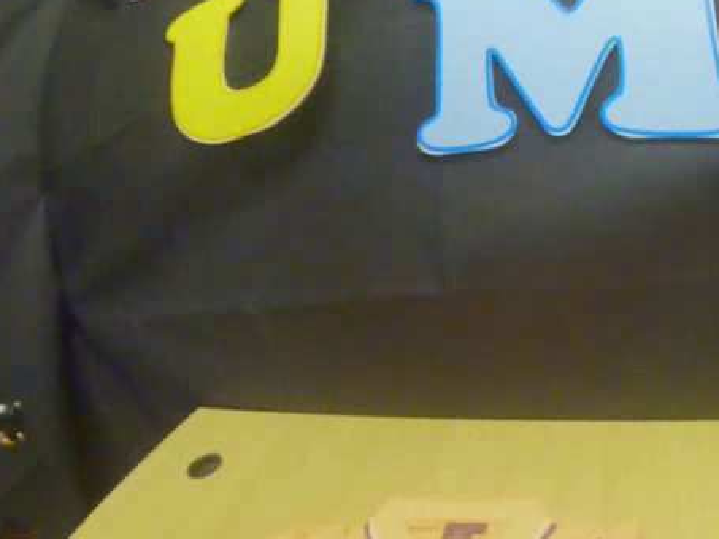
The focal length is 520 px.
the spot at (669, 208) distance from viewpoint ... 443 millimeters
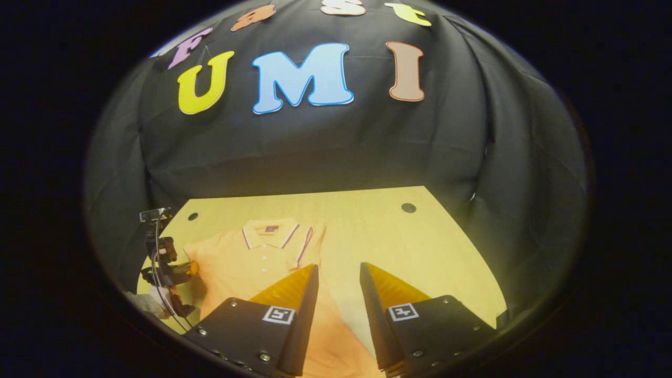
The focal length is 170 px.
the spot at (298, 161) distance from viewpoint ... 587 millimeters
